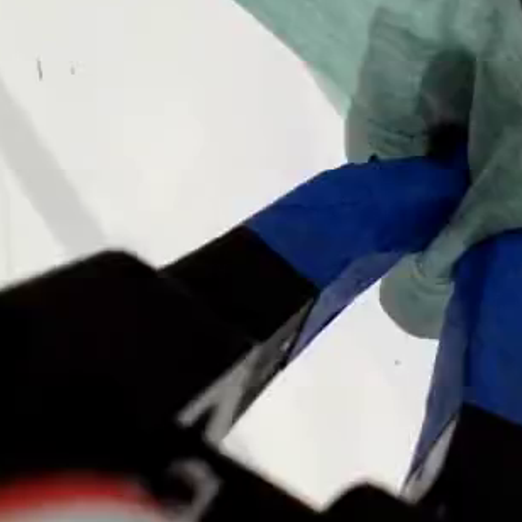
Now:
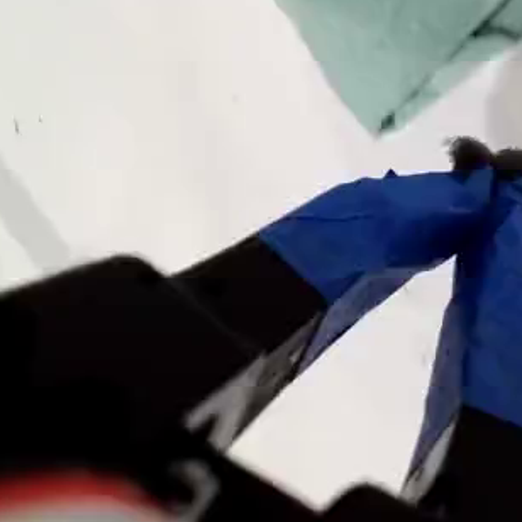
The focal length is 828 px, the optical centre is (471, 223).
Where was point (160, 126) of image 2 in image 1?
[231, 132]
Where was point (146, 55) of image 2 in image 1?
[219, 44]
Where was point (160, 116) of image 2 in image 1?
[232, 120]
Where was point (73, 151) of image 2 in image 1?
[112, 130]
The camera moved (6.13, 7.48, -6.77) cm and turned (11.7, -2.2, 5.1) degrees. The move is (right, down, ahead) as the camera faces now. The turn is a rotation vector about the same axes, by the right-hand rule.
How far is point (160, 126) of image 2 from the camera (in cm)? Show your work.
In image 1: (231, 132)
Lens distortion: small
Corrected for the turn = (231, 132) rotated by (-11.7, 2.2, -5.1) degrees = (265, 322)
Parallax in y = 322 - 126 = 196 px
Pixels from centre = 322 - 223 = 99 px
Depth = (focal length * move down - pixels from centre * move ahead) / parallax = (828 * 7.48 - 99 * (-6.77)) / 196 = (6193.44 - (-670.23)) / 196 = 6863.67 / 196 = 35.0 cm
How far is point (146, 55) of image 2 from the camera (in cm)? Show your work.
In image 1: (219, 44)
Lens distortion: small
Corrected for the turn = (219, 44) rotated by (-11.7, 2.2, -5.1) degrees = (251, 237)
Parallax in y = 237 - 55 = 182 px
Pixels from centre = 237 - 223 = 14 px
Depth = (focal length * move down - pixels from centre * move ahead) / parallax = (828 * 7.48 - 14 * (-6.77)) / 182 = (6193.44 - (-94.78)) / 182 = 6288.22 / 182 = 34.6 cm
